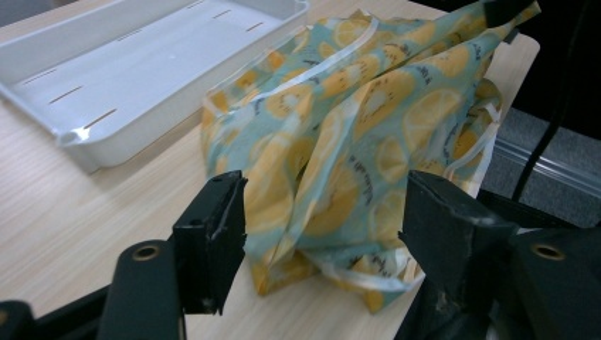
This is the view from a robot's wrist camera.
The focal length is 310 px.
<question>For point (43,44) and point (335,165), whose distance to the camera is larger? Answer in a sentence.</question>
<answer>Of point (43,44) and point (335,165), the camera is farther from point (43,44).</answer>
<question>For point (474,173) and point (345,258), whose distance to the camera is larger? Answer in a sentence.</question>
<answer>Of point (474,173) and point (345,258), the camera is farther from point (474,173).</answer>
<question>For point (101,268) and the cloth seen at (340,162), whose distance to the camera is larger? Answer in a sentence.</question>
<answer>Of point (101,268) and the cloth seen at (340,162), the camera is farther from point (101,268).</answer>
<question>For point (190,191) and point (336,80), whose distance to the camera is larger? Answer in a sentence.</question>
<answer>Of point (190,191) and point (336,80), the camera is farther from point (190,191).</answer>
<question>What's the spatial distance between the cloth seen at (340,162) and point (101,268)? Answer in a sentence.</question>
<answer>A string stretched from the cloth seen at (340,162) to point (101,268) would measure 17.6 cm.</answer>
<question>how far apart point (345,258) and point (335,165)
Answer in a sentence.</question>
<answer>Point (345,258) and point (335,165) sit about 6.0 cm from each other.</answer>
